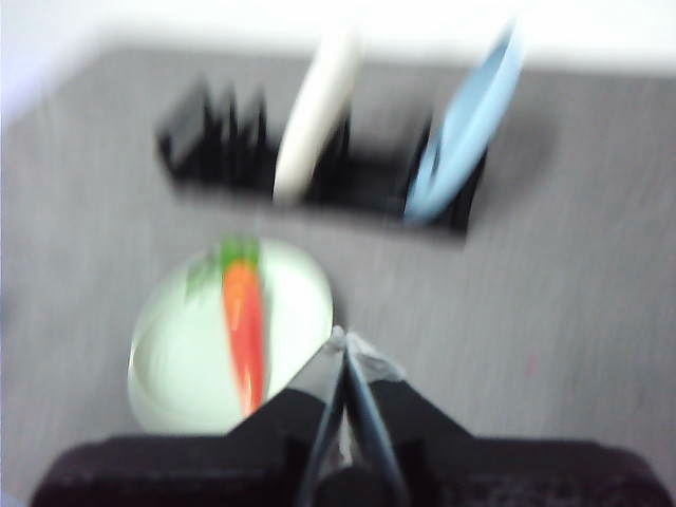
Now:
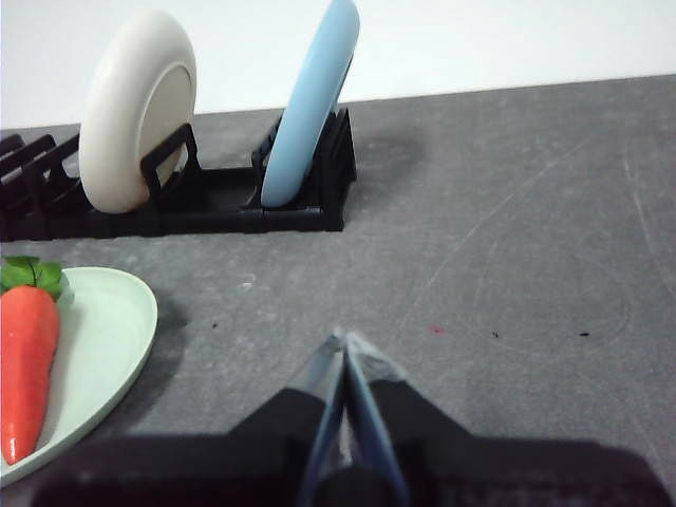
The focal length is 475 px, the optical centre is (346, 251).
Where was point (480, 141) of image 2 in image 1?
[608, 149]
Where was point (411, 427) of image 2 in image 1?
on the gripper
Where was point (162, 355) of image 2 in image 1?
hidden
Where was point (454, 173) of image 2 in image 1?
[575, 191]
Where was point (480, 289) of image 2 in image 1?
[572, 332]
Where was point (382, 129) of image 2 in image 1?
[514, 113]
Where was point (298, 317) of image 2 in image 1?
[426, 327]
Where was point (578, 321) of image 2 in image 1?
[643, 380]
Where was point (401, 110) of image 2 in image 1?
[537, 86]
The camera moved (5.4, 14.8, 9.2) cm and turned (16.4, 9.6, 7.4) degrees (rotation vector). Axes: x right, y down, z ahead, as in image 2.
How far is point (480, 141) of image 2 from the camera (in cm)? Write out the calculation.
Same point in image 1: (608, 149)
Lens distortion: small
With the camera's turn undone = (608, 149) rotated by (-16.4, -9.6, -7.4) degrees = (501, 264)
Disparity in y = 264 - 141 = 123 px
Pixels from centre = 264 - 251 = 13 px
Depth = (focal length · move down - pixels from centre · move ahead) / disparity = (475 · 14.8 - 13 · 9.2) / 123 = (7030 - 119.6) / 123 = 6910.4 / 123 = 56.2 cm
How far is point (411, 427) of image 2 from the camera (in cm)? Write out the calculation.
Same point in image 1: it moves with the camera, so can't triangulate
Depth by eye ≈ 8.2 cm
